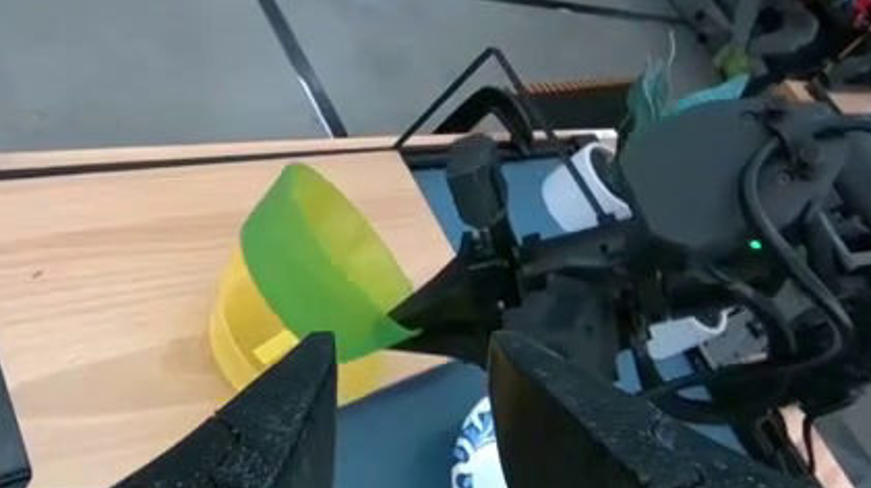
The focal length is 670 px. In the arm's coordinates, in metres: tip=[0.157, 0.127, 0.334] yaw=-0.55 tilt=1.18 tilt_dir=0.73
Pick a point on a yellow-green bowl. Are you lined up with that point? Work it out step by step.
Yellow-green bowl: pixel (247, 338)
Where the gripper would land if it went straight down: below the picture
Gap right in the picture ≈ 0.071 m
Gap up in the picture ≈ 0.169 m
Picture right, in the arm's axes = (cos(yaw), sin(yaw)) = (cos(-0.55), sin(-0.55)) = (0.853, -0.523)
Picture up, in the arm's axes = (-sin(yaw), cos(yaw)) = (0.523, 0.853)
Move = gap right × picture right + gap up × picture up = 0.071 × (0.853, -0.523) + 0.169 × (0.523, 0.853) = (0.149, 0.107) m
Goal = tip + move = (0.157, 0.127) + (0.149, 0.107) = (0.306, 0.234) m
Distance to move = √(0.149² + 0.107²) = 0.183 m
Lined up (within 0.02 m)? 0.183 ≥ 0.02, so no
